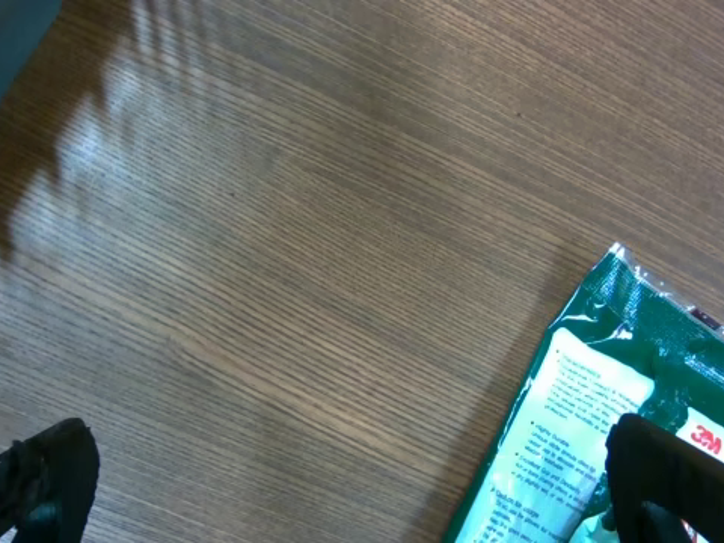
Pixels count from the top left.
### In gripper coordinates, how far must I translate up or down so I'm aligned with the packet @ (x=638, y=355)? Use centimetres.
The gripper should go 6.0 cm down.

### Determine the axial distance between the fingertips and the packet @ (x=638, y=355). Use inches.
It's 4.5 in.

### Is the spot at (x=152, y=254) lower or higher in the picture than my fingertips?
The spot at (x=152, y=254) is higher in the picture.

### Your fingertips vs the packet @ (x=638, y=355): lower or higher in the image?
In the image, the fingertips appear lower than the packet @ (x=638, y=355).

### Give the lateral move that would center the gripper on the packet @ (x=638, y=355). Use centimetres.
Maybe 13.2 cm to the right.

